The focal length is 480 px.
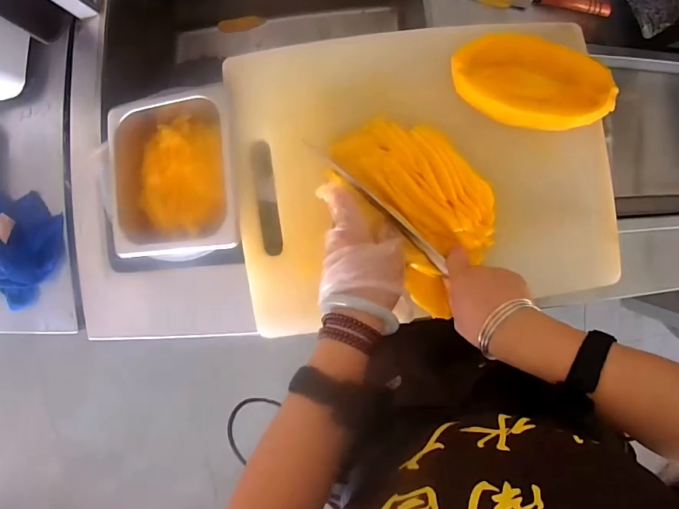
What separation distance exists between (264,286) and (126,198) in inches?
7.88

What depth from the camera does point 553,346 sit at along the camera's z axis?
0.353 meters

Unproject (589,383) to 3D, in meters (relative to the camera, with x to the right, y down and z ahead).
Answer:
(0.192, 0.101, 0.322)

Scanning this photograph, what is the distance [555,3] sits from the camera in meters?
0.457

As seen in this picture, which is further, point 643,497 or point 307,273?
point 307,273

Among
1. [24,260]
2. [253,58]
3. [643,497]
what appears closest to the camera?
[643,497]

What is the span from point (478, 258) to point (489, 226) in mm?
34

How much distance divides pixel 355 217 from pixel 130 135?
0.302m

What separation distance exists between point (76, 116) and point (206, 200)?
21.4cm

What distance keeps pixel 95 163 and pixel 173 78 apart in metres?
0.296

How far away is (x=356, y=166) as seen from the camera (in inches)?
18.28

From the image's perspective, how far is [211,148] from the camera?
0.533 meters

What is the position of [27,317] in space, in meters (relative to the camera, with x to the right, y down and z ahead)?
(-0.421, 0.085, 0.537)

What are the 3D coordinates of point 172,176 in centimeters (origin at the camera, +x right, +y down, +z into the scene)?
(-19.4, -9.0, 52.6)

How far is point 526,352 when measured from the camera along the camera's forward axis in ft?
1.207

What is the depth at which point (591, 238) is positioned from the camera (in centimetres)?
44.6

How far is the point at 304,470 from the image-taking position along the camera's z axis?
31.8 cm

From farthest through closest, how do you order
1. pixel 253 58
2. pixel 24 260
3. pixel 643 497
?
1. pixel 24 260
2. pixel 253 58
3. pixel 643 497

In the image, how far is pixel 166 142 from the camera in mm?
529

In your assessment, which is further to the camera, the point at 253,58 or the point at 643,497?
the point at 253,58

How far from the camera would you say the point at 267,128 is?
47.1 cm

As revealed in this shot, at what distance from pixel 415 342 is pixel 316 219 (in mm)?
227
